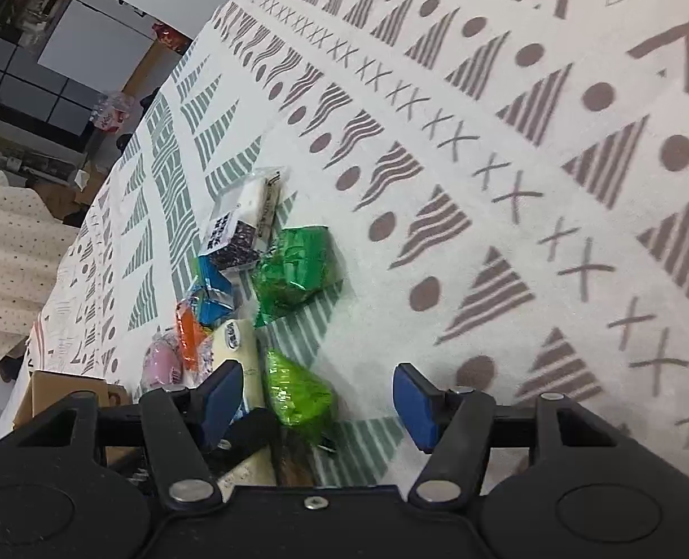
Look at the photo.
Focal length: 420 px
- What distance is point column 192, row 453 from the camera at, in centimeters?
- Roughly 6.6cm from the viewpoint.
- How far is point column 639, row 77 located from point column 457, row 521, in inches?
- I get 7.3in.
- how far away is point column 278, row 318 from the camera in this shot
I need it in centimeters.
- It's 23.5cm away.
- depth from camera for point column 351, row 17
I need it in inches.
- Close to 11.3in.
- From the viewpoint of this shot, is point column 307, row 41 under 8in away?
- No.
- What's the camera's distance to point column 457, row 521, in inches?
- Maybe 2.0in.
